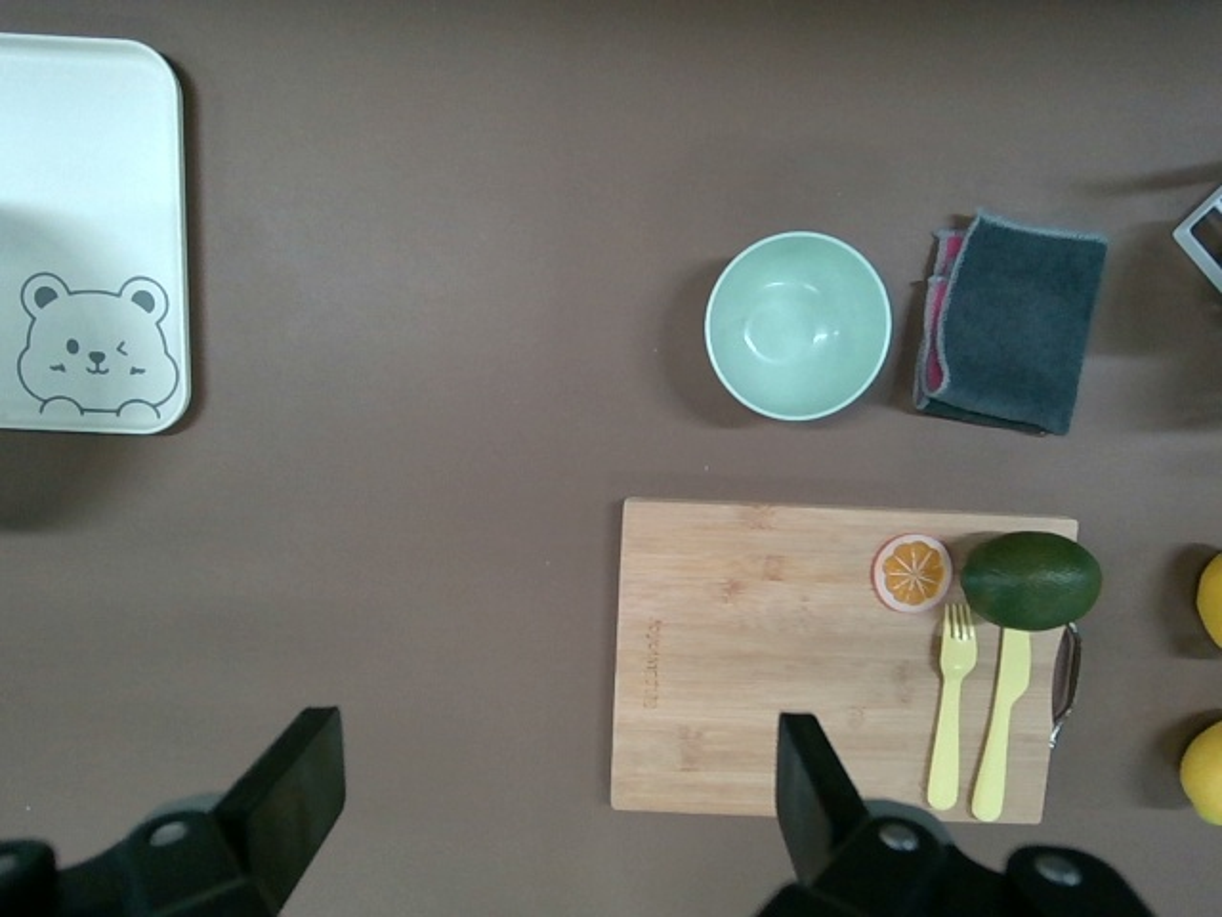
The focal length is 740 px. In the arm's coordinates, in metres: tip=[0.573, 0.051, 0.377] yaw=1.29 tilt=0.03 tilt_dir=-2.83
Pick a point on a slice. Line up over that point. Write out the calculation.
Slice: pixel (909, 572)
Going straight down, the gripper lands at: (604, 495)
Error right in the picture ≈ 0.220 m
Error up in the picture ≈ -0.055 m
Picture right, in the arm's axes = (cos(yaw), sin(yaw)) = (cos(1.29), sin(1.29)) = (0.277, 0.961)
Picture up, in the arm's axes = (-sin(yaw), cos(yaw)) = (-0.961, 0.277)
Move = error right × picture right + error up × picture up = 0.220 × (0.277, 0.961) + (-0.055) × (-0.961, 0.277) = (0.114, 0.196) m
New position = tip + move = (0.573, 0.051) + (0.114, 0.196) = (0.687, 0.247) m
Distance to move = √(0.114² + 0.196²) = 0.227 m
Lined up to begin with (within 0.02 m)? 0.227 ≥ 0.02, so no
